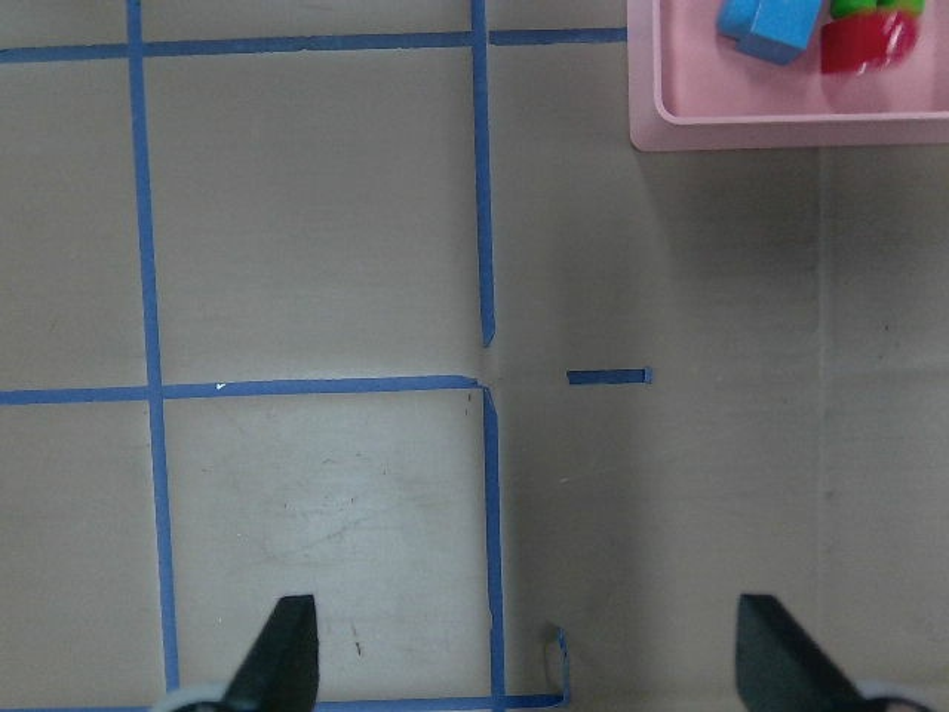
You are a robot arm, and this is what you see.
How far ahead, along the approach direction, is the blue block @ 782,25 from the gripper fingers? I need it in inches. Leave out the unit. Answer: 12.4
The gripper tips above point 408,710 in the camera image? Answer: yes
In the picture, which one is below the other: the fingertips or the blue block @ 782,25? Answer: the fingertips
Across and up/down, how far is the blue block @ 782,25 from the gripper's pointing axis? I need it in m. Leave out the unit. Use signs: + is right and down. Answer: [0.182, -0.239]
